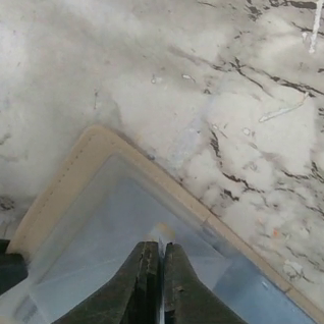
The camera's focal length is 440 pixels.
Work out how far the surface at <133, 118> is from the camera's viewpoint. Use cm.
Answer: Approx. 18.0 cm
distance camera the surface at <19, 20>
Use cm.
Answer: Approx. 18.6 cm
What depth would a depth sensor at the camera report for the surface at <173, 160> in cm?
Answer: Approx. 17.8 cm
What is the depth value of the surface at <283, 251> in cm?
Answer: Approx. 17.2 cm
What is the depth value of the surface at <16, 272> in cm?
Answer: Approx. 17.4 cm
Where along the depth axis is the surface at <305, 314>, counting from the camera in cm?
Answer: Approx. 17.2 cm
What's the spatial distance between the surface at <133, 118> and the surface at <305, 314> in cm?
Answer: Approx. 10.5 cm
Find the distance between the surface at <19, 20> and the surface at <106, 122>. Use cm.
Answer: Approx. 5.4 cm
